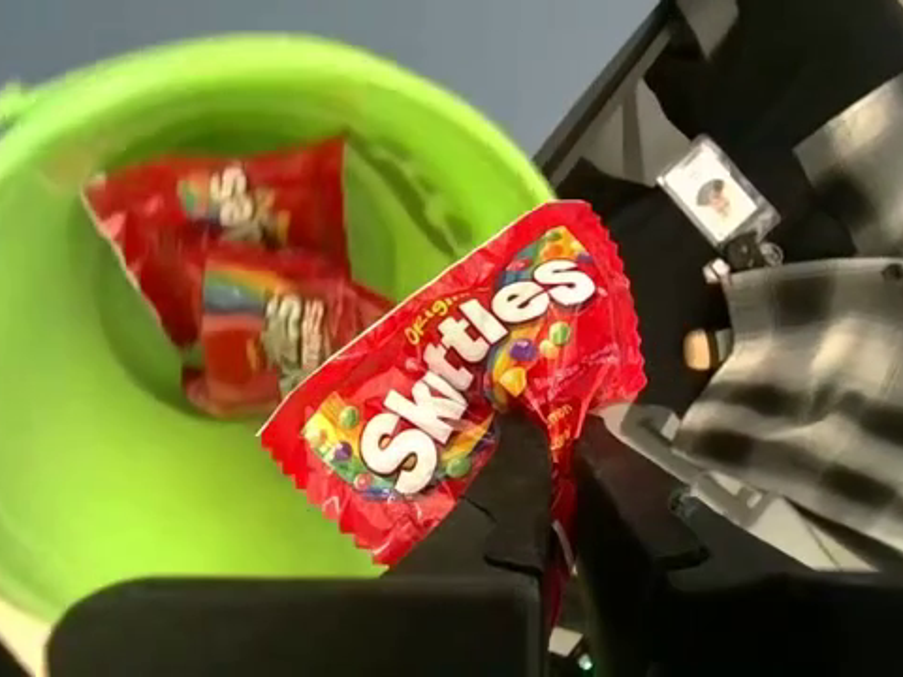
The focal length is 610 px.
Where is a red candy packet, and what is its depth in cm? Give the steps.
Position in the image: (514, 335)
Edges: (341, 525), (631, 298)
Span in pixels = √((631 - 341)² + (525 - 298)²) = 368 px
Real span ≈ 6.7 cm
Depth = focal length × real span / span in pixels = 610 × 6.7 / 368 = 11.1 cm
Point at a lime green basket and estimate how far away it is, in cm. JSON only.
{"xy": [83, 488], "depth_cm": 14.2}
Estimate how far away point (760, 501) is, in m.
0.558
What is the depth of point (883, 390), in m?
0.590
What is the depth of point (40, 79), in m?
0.184
